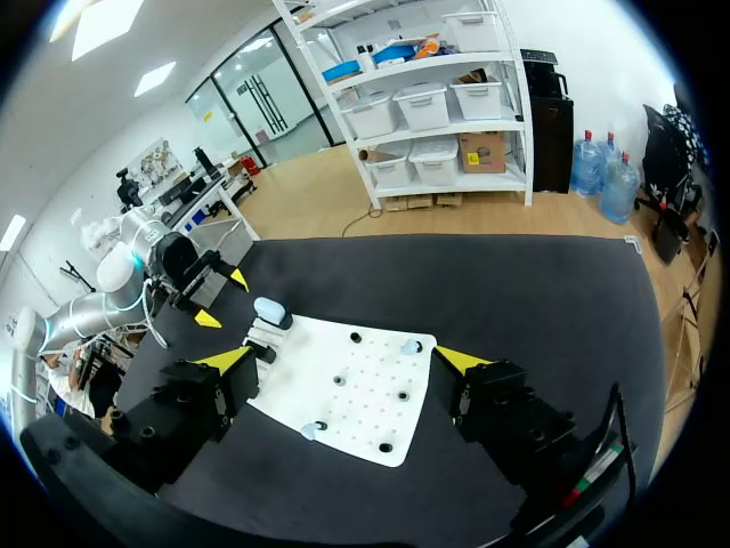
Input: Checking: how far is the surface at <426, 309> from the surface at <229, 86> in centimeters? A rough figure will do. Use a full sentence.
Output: Measured in 3D, the distance from the surface at <426, 309> to the surface at <229, 86> is 466 centimetres.
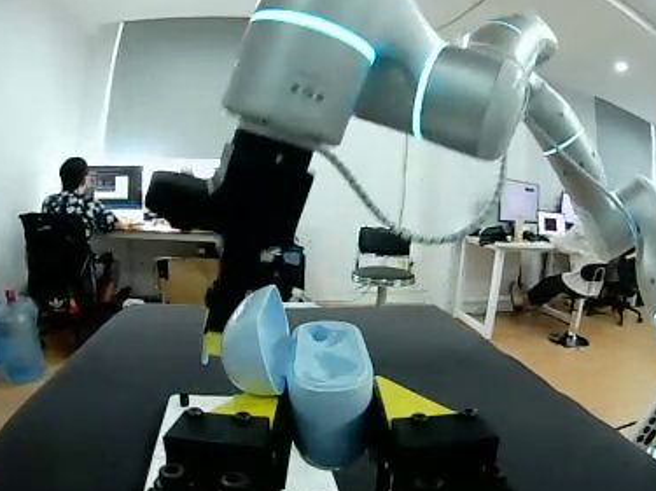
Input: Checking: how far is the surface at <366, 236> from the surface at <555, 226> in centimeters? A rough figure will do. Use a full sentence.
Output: Measured in 3D, the distance from the surface at <366, 236> to the surface at <555, 226> is 191 centimetres.
